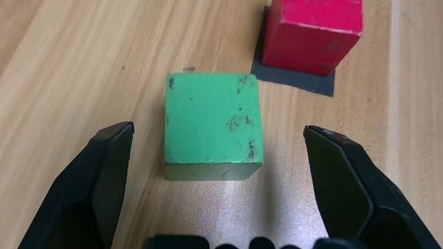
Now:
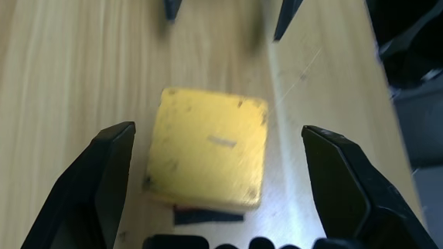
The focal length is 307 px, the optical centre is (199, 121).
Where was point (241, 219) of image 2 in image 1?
[328, 93]
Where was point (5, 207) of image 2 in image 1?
[66, 8]
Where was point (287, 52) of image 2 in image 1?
out of view
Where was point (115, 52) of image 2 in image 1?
out of view
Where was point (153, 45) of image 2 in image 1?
out of view
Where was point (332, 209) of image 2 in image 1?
on the gripper
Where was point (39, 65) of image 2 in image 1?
out of view
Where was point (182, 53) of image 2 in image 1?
out of view
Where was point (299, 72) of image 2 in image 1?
out of view
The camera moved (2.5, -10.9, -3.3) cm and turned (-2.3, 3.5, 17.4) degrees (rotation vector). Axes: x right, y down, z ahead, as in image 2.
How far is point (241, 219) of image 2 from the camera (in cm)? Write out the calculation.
Match in image 1: (328, 93)
Lens distortion: small
With the camera's turn undone = (328, 93) rotated by (2.3, -3.5, -17.4) degrees = (292, 47)
Parallax in y = 47 − 219 = -172 px
Pixels from centre = 47 − 121 = -74 px
Depth = (focal length × move down − pixels from centre × move ahead) / parallax = (307 × (-10.9) − (-74) × (-3.3)) / (-172) = (-3346.3 − 244.2) / (-172) = -3590.5 / (-172) = 20.9 cm
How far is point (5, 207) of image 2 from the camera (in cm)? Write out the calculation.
Match in image 1: (66, 8)
Lens distortion: small
With the camera's turn undone = (66, 8) rotated by (2.3, -3.5, -17.4) degrees = (10, 40)
Parallax in y = 40 − 207 = -167 px
Pixels from centre = 40 − 121 = -81 px
Depth = (focal length × move down − pixels from centre × move ahead) / parallax = (307 × (-10.9) − (-81) × (-3.3)) / (-167) = (-3346.3 − 267.3) / (-167) = -3613.6 / (-167) = 21.6 cm
